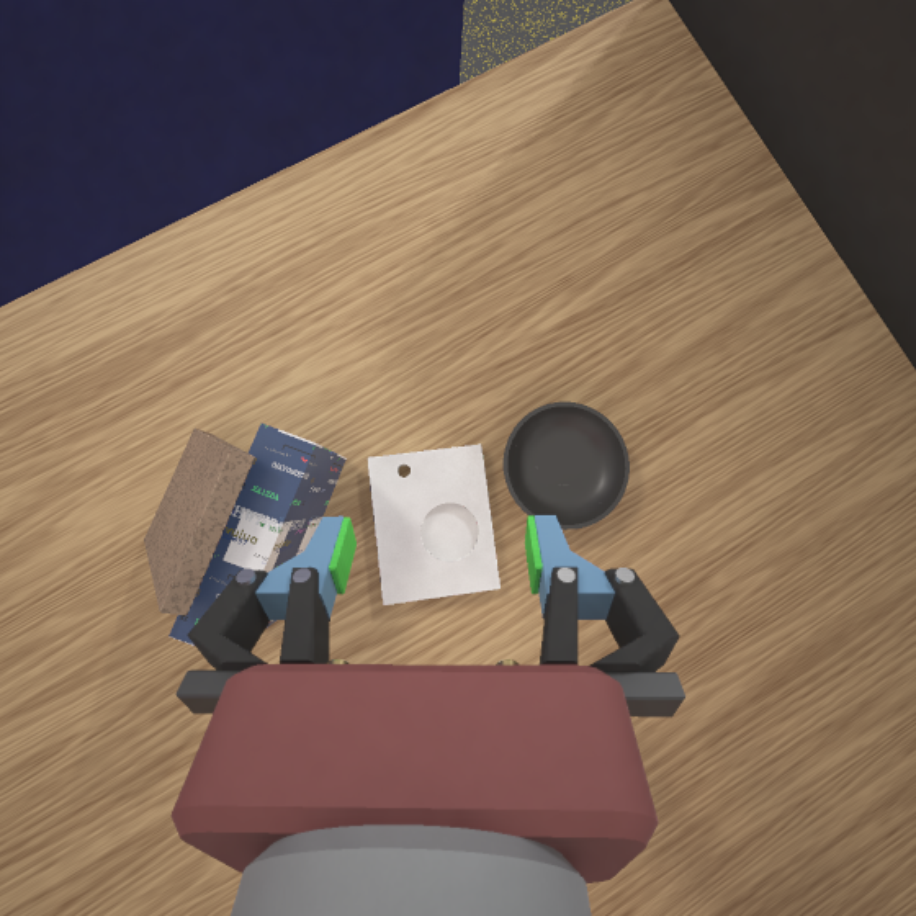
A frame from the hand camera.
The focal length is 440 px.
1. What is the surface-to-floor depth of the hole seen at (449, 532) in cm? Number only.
0.5
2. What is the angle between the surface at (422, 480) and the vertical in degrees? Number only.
90
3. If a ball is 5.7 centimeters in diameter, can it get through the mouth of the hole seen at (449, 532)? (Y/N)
N.
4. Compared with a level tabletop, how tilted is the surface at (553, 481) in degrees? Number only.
0
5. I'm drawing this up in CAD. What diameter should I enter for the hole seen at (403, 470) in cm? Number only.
0.9
